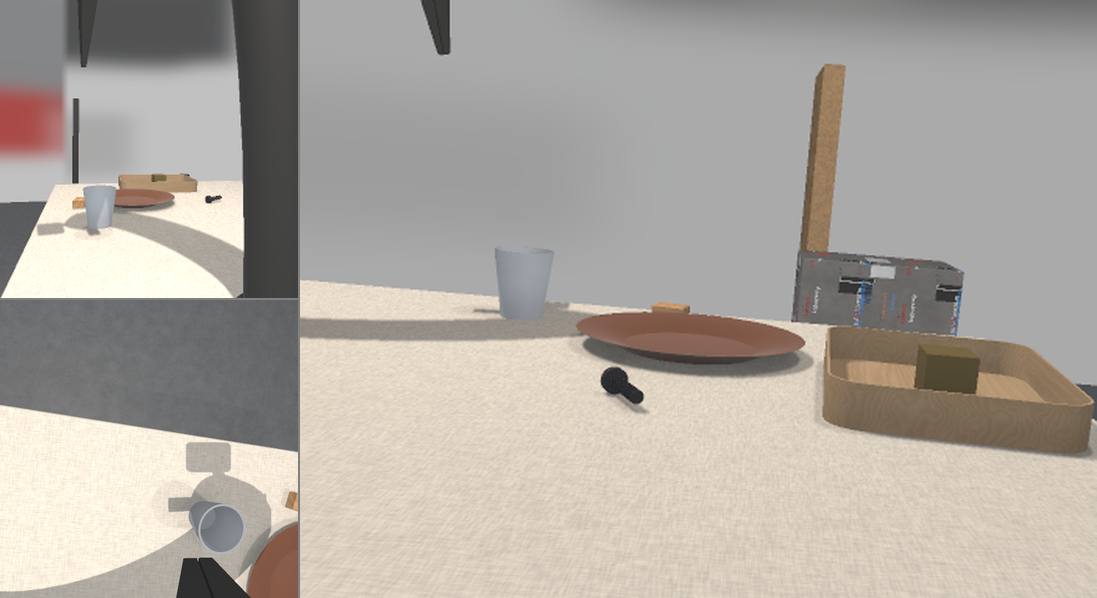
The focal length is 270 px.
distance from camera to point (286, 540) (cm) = 46
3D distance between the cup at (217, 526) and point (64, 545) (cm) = 24
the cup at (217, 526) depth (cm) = 44
